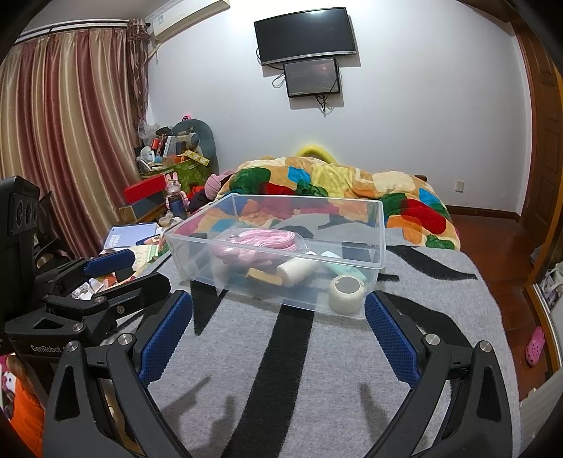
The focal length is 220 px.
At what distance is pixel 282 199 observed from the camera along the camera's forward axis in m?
0.341

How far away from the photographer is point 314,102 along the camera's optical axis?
4.676 ft

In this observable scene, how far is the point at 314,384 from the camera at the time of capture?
0.142 meters

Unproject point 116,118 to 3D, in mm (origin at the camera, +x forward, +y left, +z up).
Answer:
(1332, 1417, 1029)

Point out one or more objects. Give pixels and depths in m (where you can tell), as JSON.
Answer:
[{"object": "clear plastic bin", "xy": [373, 225]}, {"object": "grey striped blanket", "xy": [282, 370], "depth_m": 0.159}, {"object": "pink rope", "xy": [253, 243]}, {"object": "bunched colourful quilt", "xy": [352, 183], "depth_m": 0.804}]

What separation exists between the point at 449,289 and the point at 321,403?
7.81 inches

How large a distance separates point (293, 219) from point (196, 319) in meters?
0.211

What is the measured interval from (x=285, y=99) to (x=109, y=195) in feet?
5.388

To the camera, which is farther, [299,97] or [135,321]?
[299,97]

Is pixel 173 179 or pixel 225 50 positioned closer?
pixel 173 179

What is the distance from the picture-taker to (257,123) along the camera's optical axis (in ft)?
5.389

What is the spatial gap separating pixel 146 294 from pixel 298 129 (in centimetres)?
172.7

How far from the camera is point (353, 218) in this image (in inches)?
12.06

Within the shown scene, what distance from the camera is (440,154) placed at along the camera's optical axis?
4.203 feet

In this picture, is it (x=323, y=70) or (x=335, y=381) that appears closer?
(x=335, y=381)

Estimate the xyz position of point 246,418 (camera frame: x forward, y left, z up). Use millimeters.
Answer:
(120, 22, -139)

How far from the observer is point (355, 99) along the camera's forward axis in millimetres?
1314

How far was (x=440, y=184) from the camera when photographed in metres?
1.402
